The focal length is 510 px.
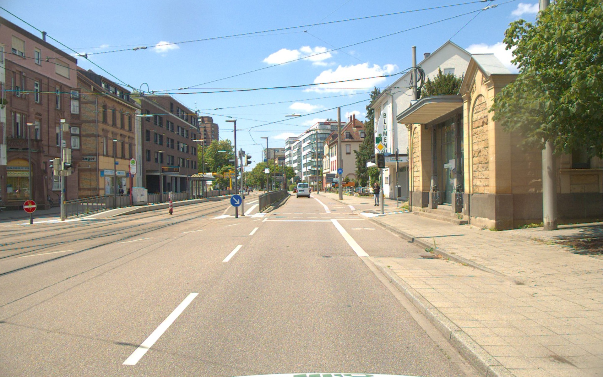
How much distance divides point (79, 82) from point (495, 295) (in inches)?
2388

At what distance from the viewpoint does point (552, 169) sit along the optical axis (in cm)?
1437

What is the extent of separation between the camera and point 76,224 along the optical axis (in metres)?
25.0

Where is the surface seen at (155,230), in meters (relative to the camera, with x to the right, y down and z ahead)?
(-6.03, 1.73, 20.28)

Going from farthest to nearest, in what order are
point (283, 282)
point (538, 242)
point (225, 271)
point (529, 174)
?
point (529, 174), point (538, 242), point (225, 271), point (283, 282)

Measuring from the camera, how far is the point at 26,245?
15226mm

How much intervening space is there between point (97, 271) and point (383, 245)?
24.5 feet

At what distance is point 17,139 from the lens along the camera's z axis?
137 ft

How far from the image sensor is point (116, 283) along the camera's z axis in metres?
8.36

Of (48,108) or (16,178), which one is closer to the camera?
(16,178)

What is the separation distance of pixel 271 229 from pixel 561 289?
12582 mm

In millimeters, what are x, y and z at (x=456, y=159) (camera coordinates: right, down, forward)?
(5777, -946, 19501)

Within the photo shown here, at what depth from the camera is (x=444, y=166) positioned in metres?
24.4

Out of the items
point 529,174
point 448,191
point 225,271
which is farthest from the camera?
point 448,191

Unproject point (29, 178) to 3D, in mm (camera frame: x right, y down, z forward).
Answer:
(-22773, -525, 41624)

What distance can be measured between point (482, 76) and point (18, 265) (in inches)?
554

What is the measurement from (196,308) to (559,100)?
7.45 m

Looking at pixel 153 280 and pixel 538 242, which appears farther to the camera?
pixel 538 242

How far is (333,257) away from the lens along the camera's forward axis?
37.6 ft

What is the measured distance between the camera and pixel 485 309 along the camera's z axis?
6159mm

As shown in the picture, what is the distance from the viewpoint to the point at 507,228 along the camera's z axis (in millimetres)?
15253

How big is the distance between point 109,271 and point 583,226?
12863 mm

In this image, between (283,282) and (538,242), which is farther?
(538,242)
